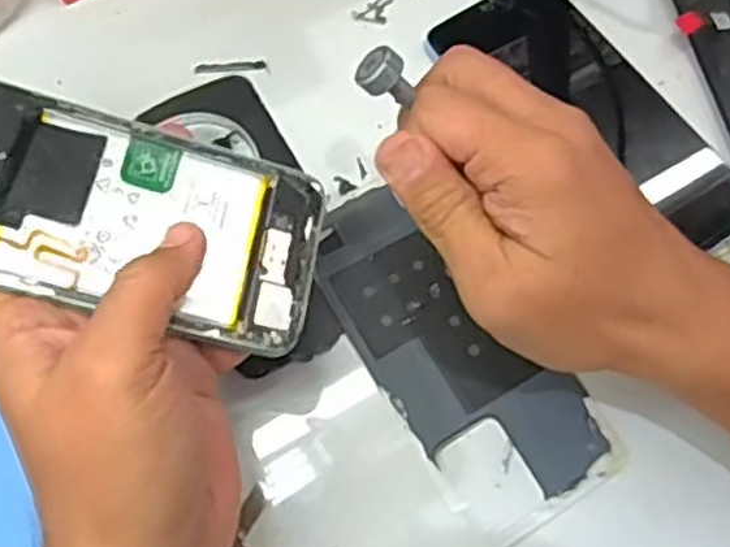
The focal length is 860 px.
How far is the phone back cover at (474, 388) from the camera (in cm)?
37.0
